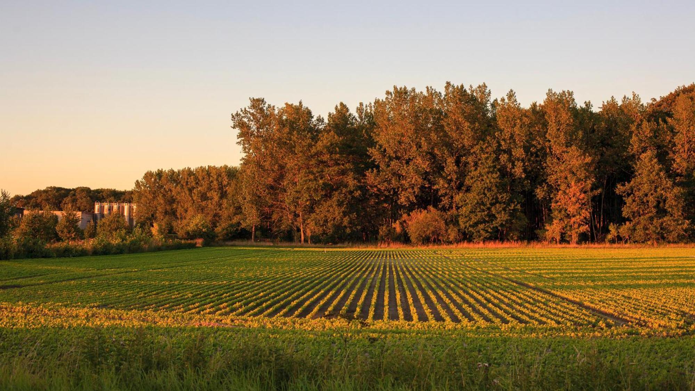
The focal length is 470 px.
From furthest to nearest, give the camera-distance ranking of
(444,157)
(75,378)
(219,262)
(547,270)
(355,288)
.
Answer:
(444,157)
(219,262)
(547,270)
(355,288)
(75,378)

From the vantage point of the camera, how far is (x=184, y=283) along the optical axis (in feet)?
72.5

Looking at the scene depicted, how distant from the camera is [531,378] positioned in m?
5.31

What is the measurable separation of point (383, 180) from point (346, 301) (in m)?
46.1

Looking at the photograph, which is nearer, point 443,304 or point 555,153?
point 443,304

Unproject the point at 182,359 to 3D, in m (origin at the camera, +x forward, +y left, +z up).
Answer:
(6.30, 2.23, -2.22)

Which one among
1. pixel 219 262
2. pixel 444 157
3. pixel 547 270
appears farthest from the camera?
pixel 444 157

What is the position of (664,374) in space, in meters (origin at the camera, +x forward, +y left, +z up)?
(5.85, -3.98, -2.24)

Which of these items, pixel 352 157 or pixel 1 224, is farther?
pixel 352 157

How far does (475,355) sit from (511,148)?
187 ft

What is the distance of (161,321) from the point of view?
1217 cm

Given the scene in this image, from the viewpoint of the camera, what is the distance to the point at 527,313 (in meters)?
14.3

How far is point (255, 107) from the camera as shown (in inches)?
2921

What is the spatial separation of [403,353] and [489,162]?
54226mm

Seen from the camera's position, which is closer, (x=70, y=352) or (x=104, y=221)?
(x=70, y=352)

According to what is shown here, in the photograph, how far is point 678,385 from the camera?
5363 millimetres

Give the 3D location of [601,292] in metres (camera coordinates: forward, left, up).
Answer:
(18.52, -10.06, -3.86)

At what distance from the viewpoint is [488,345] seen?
359 inches

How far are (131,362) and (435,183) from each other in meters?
58.2

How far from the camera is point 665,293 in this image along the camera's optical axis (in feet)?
59.1

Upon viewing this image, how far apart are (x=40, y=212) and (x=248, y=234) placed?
2877 cm

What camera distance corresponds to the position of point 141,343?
645 centimetres

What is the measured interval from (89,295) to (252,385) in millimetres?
15232
